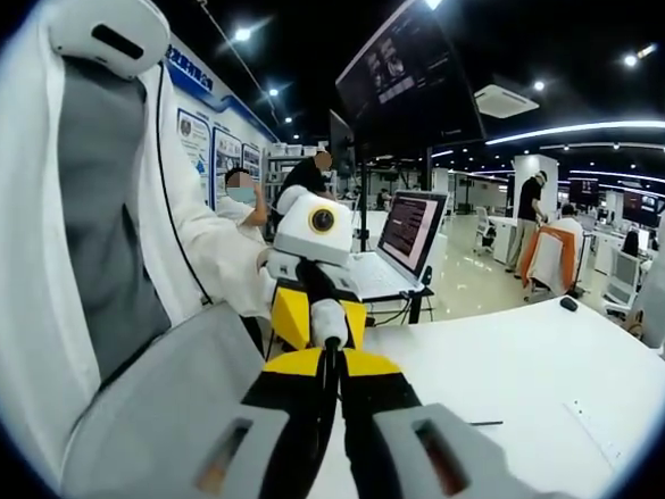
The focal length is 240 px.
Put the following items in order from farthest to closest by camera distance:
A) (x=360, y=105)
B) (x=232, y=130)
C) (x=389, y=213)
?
(x=232, y=130) > (x=389, y=213) > (x=360, y=105)

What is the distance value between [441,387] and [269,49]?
3451 mm

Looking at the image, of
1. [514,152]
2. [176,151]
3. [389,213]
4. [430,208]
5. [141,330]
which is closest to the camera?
[141,330]

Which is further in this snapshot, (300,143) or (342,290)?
(300,143)

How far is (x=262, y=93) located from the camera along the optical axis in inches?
125.41

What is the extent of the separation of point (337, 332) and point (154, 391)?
22.8cm

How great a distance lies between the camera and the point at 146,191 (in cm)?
22.9

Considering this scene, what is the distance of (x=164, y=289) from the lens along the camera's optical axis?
0.817 ft

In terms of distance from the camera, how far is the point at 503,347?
49.5 centimetres

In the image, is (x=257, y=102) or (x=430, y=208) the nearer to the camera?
(x=430, y=208)

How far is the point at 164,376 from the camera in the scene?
0.646 ft

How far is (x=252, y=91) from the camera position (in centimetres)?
304.5

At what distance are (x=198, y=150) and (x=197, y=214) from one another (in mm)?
2328

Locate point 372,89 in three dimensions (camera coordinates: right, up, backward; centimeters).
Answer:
(12.2, 49.3, -61.2)

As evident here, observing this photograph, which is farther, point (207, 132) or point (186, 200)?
point (207, 132)

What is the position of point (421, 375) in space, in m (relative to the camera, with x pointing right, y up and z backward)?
(0.197, -0.284, -0.456)

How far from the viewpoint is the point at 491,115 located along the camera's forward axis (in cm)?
268.2

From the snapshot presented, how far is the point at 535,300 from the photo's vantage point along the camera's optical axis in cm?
204.9

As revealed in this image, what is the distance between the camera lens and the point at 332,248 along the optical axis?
0.781 feet

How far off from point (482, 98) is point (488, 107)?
0.357 meters

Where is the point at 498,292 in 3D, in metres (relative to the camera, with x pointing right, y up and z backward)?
(2.067, -0.555, -2.436)

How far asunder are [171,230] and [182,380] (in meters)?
0.196

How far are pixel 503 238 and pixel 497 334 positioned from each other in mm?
3678
